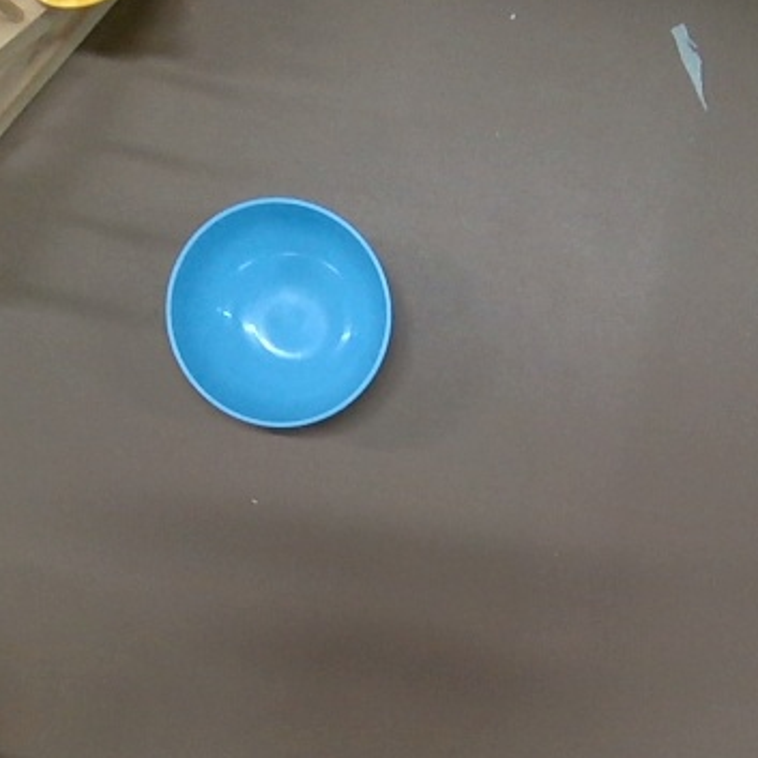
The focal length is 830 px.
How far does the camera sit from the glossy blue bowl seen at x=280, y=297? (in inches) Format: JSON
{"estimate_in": 21.0}

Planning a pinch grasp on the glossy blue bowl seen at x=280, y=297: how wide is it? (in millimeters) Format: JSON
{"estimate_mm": 135}

